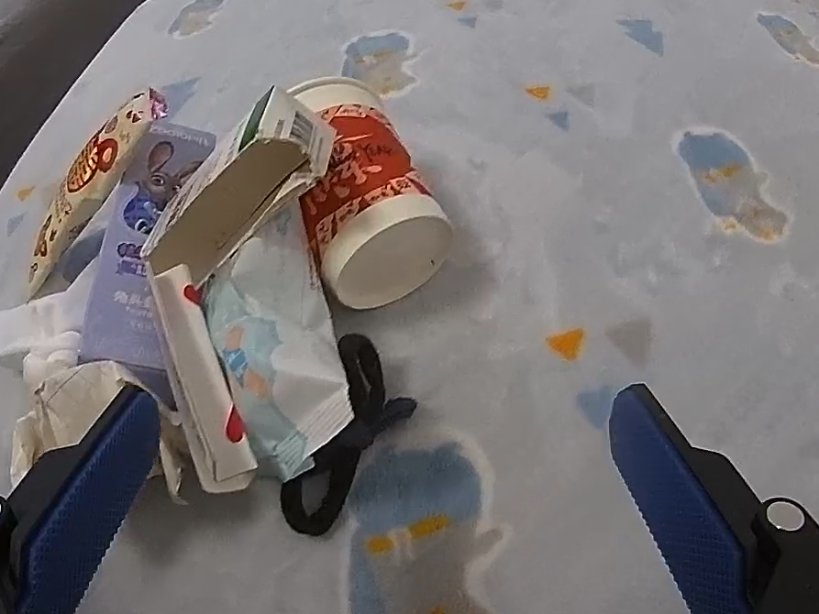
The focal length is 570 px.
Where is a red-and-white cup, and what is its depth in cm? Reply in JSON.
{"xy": [379, 234], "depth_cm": 20.1}
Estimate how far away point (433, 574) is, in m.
0.166
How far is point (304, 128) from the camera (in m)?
0.186
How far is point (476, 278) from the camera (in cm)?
24.4
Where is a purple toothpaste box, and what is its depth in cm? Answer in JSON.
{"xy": [118, 329], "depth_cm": 19.4}
